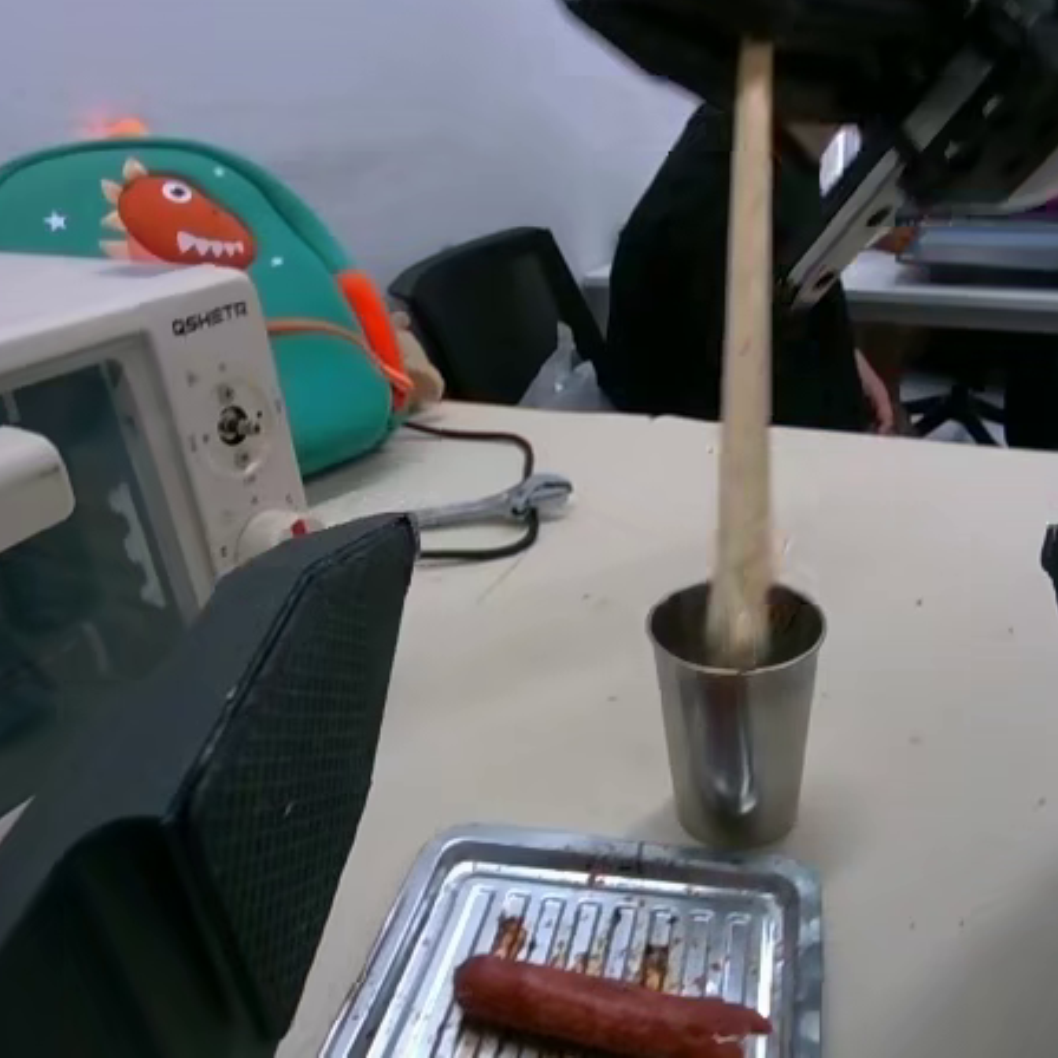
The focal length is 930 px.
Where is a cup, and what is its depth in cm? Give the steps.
Location: (735, 702)
Endpoints: (662, 714), (808, 719)
Span in pixels = √((808 - 662)² + (719 - 714)²) = 146 px
True span ≈ 5.1 cm
Depth = focal length × true span / span in pixels = 930 × 5.1 / 146 = 32.5 cm
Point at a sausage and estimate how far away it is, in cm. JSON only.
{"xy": [610, 1011], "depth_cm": 25.5}
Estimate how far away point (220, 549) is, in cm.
36.1
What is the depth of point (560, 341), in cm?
104.1
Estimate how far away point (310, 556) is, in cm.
8.1
